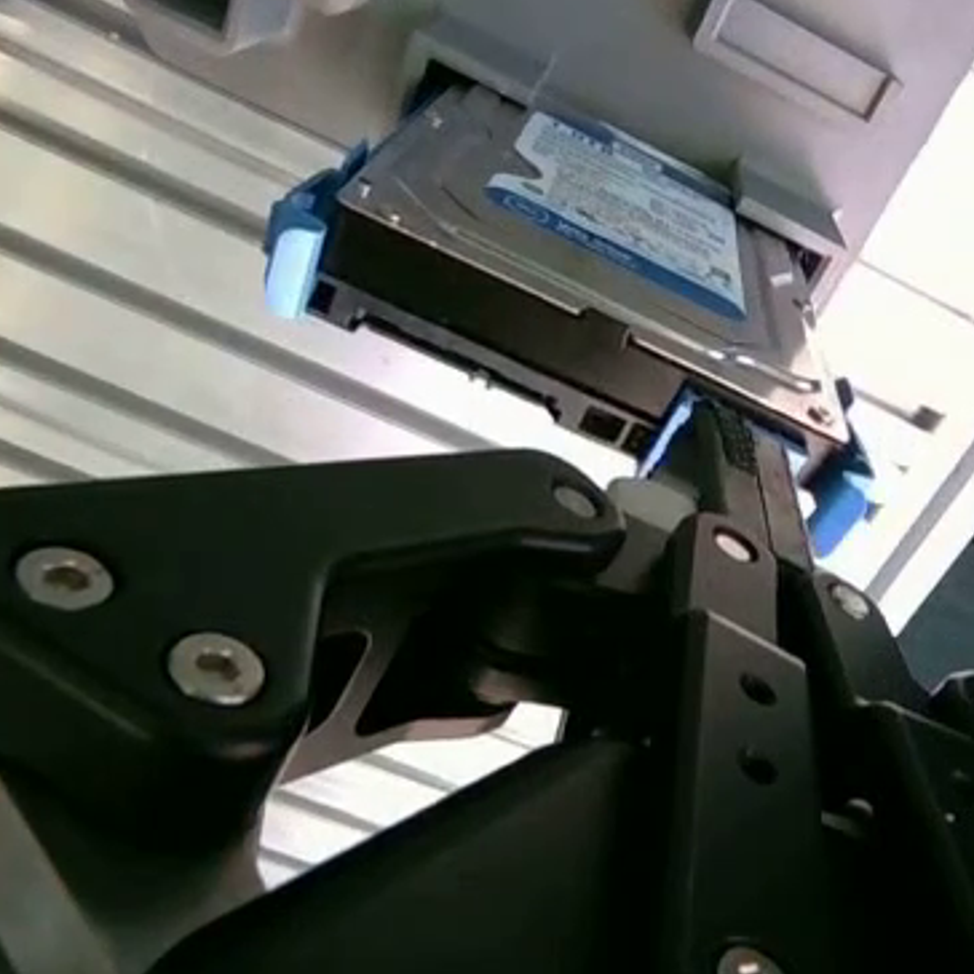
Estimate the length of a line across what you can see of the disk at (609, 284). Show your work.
True size ~ 9.9 cm
Edges: (358, 172), (834, 386)
Size in the image = sqrt((834 - 358)**2 + (386 - 172)**2) = 522 px
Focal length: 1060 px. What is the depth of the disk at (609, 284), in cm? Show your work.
Depth = focal length * true size / size in the image = 1060 * 9.9 / 522 = 20.1 cm
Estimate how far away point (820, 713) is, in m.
0.11
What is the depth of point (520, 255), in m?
0.19
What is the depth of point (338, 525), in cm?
9.3
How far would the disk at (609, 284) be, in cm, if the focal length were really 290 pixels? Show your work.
Depth = focal length * true size / size in the image = 290 * 9.9 / 522 = 5.5 cm
